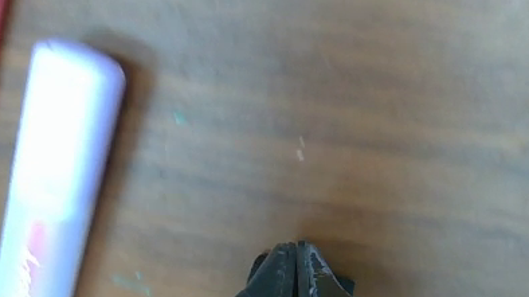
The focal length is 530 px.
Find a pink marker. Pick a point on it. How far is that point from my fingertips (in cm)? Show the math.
Where the fingertips would meet: pixel (294, 254), depth ≈ 14.9 cm
Pink marker: pixel (75, 88), depth ≈ 13.3 cm
Ahead = object depth - fingertip depth = 13.3 - 14.9 = -1.6 cm
Right of the fingertips ≈ -5.5 cm
Down from the fingertips ≈ -4.4 cm
Straight-line distance = √(ahead² + right² + down²) = √((-1.6)² + (-5.5)² + (-4.4)²) = 7.2 cm
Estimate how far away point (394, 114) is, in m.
0.14
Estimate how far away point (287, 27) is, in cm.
13.9
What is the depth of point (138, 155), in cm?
15.6
